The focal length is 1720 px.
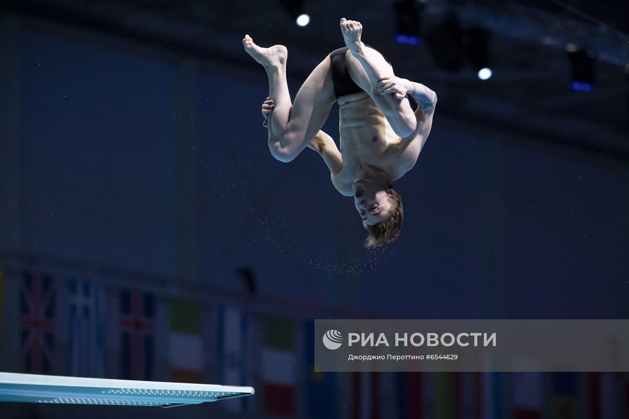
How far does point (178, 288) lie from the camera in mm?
14469

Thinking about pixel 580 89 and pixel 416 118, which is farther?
pixel 580 89

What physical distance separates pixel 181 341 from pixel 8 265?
1.58m

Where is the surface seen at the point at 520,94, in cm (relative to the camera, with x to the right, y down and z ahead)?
(197, -110, 1642)

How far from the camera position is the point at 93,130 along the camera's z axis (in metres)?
14.6

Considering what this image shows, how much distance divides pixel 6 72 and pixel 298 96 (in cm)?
649

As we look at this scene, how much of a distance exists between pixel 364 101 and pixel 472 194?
7.91 meters

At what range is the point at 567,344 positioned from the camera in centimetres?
1541

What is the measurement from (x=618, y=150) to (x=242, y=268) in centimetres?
406

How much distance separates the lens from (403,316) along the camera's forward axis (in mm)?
15148

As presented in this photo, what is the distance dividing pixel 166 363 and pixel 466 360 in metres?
2.68

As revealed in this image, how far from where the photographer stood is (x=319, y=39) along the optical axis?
51.3ft

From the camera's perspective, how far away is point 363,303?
15320 millimetres

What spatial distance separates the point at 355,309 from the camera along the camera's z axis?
598 inches

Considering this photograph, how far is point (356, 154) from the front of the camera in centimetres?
859

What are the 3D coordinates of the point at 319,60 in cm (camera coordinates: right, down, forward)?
(5, -138, 1587)

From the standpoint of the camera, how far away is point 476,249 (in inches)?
632

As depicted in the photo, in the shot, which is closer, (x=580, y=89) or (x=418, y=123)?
(x=418, y=123)

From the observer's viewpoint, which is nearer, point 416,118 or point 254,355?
point 416,118

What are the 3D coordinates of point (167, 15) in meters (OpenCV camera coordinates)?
(-1.30, -1.72, 15.20)

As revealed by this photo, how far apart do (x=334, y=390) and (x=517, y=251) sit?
8.50ft
